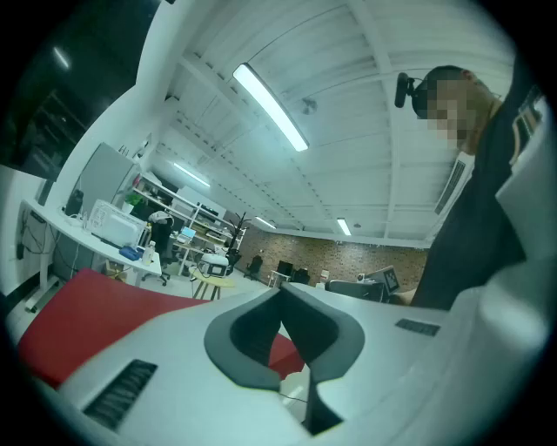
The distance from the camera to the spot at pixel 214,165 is 3.19 meters.
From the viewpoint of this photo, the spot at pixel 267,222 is 5.60 meters away.
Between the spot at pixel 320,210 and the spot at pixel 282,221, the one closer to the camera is the spot at pixel 320,210.
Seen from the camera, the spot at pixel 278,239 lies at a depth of 6.16 meters.
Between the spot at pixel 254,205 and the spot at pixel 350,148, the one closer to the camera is the spot at pixel 350,148.
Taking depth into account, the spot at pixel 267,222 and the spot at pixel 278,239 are 1.08 meters apart.
